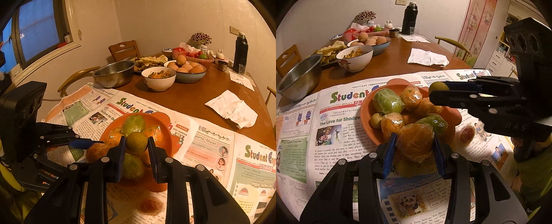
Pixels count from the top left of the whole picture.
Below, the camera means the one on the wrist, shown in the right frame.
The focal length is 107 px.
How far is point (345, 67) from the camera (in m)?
0.23
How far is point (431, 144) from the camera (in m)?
0.10
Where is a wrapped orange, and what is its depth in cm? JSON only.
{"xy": [415, 143], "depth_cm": 9.6}
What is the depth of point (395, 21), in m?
0.82
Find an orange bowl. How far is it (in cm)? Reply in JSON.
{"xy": [365, 110], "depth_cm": 16.1}
